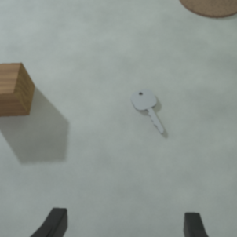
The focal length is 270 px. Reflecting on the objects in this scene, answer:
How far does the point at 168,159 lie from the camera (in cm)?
24.0

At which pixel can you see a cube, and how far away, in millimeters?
[4, 89], 250 millimeters

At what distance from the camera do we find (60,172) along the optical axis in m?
0.244

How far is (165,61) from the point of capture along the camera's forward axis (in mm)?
300

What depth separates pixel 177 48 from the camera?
0.309m

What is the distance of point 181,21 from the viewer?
0.332 m

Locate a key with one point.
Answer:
(147, 105)

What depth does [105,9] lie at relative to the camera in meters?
0.355

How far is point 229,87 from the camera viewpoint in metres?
0.274

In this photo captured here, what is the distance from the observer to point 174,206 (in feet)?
0.719
